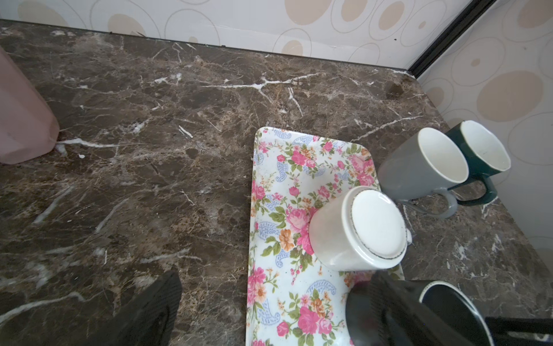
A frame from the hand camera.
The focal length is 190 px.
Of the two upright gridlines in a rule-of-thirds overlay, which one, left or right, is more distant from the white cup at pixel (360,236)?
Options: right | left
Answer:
left
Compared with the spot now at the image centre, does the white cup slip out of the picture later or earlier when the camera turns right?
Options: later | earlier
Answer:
later
